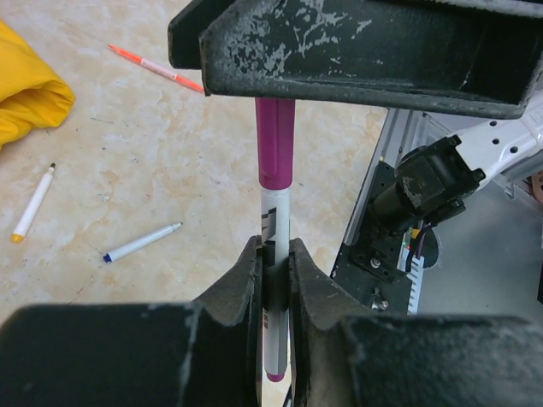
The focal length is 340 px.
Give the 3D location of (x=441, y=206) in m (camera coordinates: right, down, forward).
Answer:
(0.192, 0.003, 0.373)

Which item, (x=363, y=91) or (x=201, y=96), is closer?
(x=363, y=91)

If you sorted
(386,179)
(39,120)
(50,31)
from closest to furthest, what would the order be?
(39,120), (50,31), (386,179)

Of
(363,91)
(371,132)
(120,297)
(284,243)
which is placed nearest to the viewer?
(363,91)

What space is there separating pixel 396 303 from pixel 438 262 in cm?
11.9

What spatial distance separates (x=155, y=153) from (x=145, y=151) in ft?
0.035

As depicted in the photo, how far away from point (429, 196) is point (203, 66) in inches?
14.36

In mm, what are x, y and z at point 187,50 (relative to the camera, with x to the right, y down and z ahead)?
(-24, -43, 95)

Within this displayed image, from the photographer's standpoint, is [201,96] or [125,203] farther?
[201,96]

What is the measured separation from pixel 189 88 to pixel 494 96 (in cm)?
43.8

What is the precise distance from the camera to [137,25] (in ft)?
1.582

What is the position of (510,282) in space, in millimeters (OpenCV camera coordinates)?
(394, 130, 538)

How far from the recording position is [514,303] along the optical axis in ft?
1.702

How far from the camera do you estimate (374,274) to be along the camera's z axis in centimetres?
43.3

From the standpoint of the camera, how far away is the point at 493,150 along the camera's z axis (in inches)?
13.90

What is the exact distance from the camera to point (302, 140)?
1.661 ft

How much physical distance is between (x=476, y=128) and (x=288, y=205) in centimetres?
34.9

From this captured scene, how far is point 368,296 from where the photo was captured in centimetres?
41.8

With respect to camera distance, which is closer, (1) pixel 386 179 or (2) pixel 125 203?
(2) pixel 125 203

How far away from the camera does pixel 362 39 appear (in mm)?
74

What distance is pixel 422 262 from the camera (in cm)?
48.2

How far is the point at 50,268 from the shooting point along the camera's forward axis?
302 mm

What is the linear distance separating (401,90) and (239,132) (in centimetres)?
39.9
